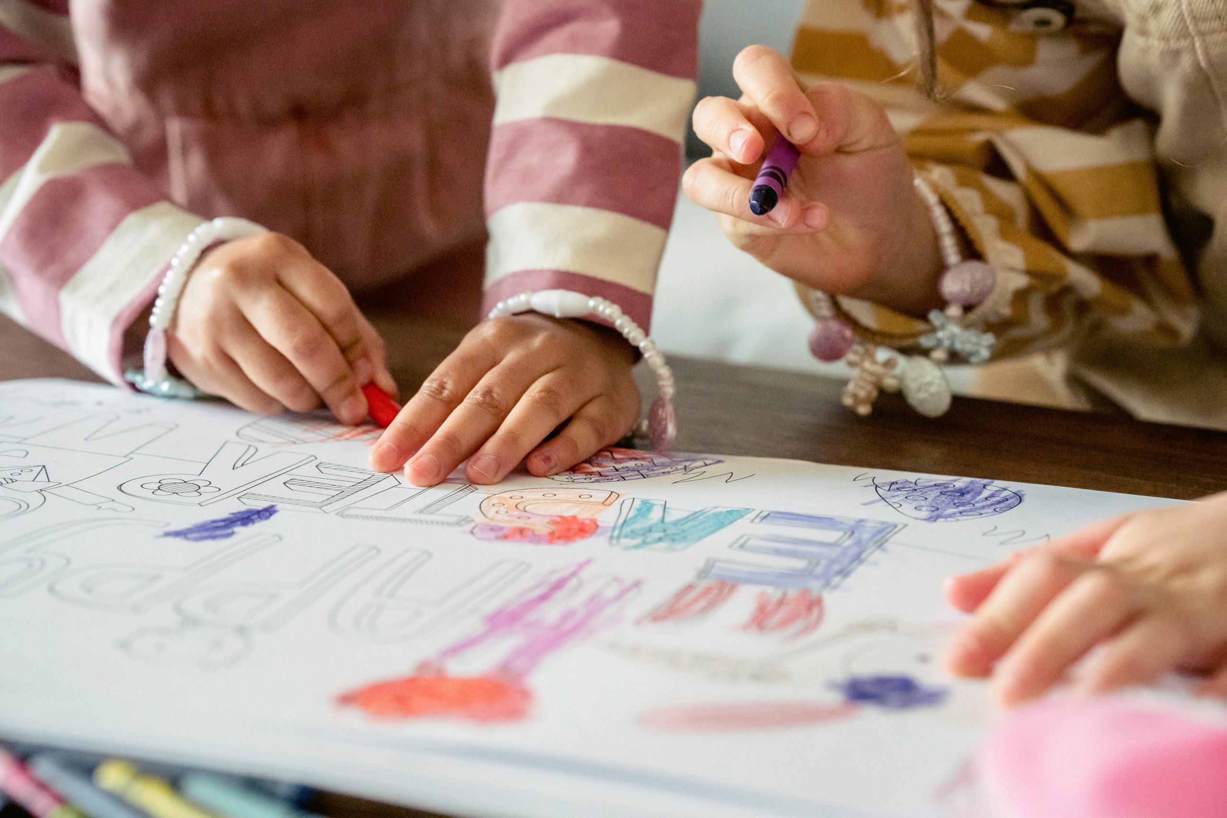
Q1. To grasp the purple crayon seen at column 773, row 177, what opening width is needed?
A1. 1.0 cm

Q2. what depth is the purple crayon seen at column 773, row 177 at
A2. 43.0 cm

